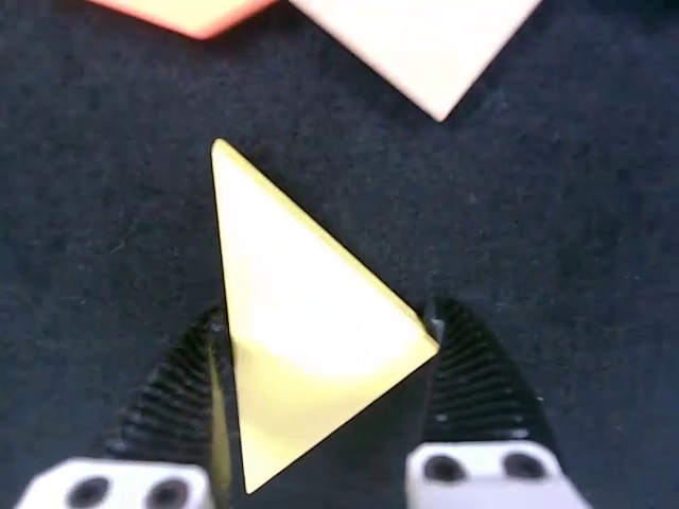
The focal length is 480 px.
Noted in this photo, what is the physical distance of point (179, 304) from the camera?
0.119 meters

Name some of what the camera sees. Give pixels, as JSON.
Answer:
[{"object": "yellow triangle", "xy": [302, 319]}]

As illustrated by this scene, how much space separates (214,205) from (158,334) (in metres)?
0.040

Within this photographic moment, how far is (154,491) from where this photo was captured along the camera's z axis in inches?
2.85

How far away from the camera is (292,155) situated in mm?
101

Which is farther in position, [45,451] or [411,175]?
[45,451]

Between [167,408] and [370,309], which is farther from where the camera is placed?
[370,309]

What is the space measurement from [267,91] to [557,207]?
67 mm

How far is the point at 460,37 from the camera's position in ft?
0.273

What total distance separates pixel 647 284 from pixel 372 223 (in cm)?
6.9

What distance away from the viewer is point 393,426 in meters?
0.138

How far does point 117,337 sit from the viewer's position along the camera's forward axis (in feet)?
0.405

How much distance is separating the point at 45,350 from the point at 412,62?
0.114 meters

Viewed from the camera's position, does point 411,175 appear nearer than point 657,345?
Yes

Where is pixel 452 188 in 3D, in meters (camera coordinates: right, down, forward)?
(0.026, -0.013, 0.104)

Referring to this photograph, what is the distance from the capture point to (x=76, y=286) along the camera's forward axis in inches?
4.57

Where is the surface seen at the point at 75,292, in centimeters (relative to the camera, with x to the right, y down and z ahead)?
(-6.2, 1.1, 11.7)

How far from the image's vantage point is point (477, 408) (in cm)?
8.8
